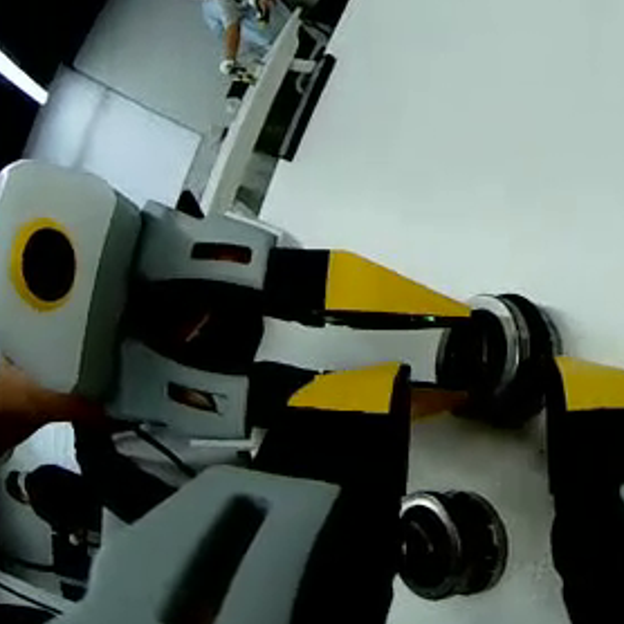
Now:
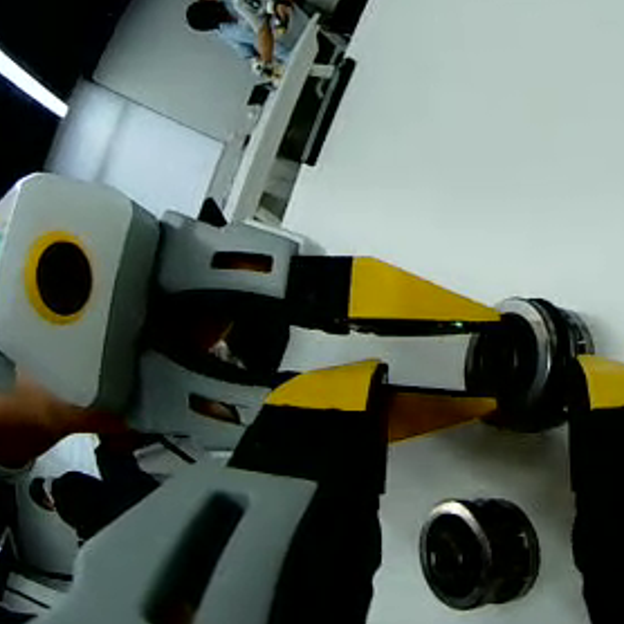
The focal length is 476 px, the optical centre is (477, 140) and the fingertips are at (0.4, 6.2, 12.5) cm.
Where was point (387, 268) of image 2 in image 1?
[363, 262]
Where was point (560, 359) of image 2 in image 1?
[534, 357]
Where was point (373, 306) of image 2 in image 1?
[349, 299]
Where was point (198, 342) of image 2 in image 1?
[176, 331]
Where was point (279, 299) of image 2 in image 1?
[257, 290]
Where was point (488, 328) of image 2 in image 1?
[459, 324]
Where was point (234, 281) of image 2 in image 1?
[213, 272]
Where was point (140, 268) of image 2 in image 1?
[121, 256]
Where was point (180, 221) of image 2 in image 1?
[161, 211]
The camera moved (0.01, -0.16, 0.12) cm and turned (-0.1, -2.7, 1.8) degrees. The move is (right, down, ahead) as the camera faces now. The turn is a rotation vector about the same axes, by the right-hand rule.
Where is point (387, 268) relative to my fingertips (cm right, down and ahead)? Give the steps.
In image 1: (363, 262)
Lens distortion: small
With the camera's turn undone = (363, 262) rotated by (0.1, 2.7, -1.8) degrees = (390, 263)
Disparity in y = 263 - 268 = -5 px, too small to triangulate
Depth: about 13.9 cm
Right of the camera: about -2.8 cm
Down from the camera: about 3.9 cm
Offset = (right, down, depth) - fingertips = (-2.8, 3.9, 13.9) - (0.4, 6.2, 12.5) = (-3.2, -2.3, 1.4) cm
If I closed now, would that point be between the fingertips? no
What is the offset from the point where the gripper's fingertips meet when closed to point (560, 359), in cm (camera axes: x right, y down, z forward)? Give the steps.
In image 1: (534, 357)
Lens distortion: too large to triangulate
Depth: about 12.0 cm
Right of the camera: about 2.3 cm
Down from the camera: about 6.0 cm
Offset = (right, down, depth) - fingertips = (2.3, 6.0, 12.0) - (0.4, 6.2, 12.5) = (1.9, -0.2, -0.5) cm
If I closed now, would that point be between the fingertips? yes
